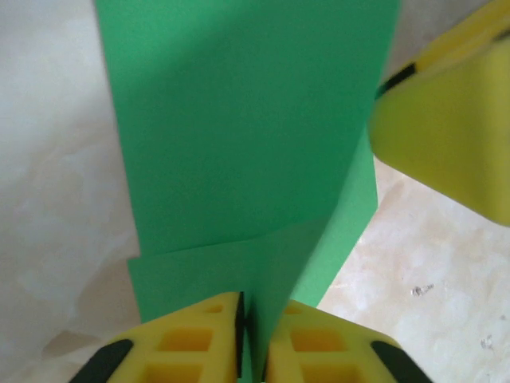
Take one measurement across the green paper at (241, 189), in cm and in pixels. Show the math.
True size ≈ 9.4 cm
Edge pixels: (130, 189), (374, 189)
Size in pixels = 374 − 130 = 244 px
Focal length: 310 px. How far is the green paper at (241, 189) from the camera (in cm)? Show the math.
Depth = focal length × true size ÷ size in pixels = 310 × 9.4 ÷ 244 = 11.9 cm
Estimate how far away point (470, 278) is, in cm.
15.1
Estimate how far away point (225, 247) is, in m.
0.11
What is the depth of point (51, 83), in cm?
9.2
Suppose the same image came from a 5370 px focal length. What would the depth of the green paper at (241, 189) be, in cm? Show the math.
Depth = focal length × true size ÷ size in pixels = 5370 × 9.4 ÷ 244 = 206.9 cm
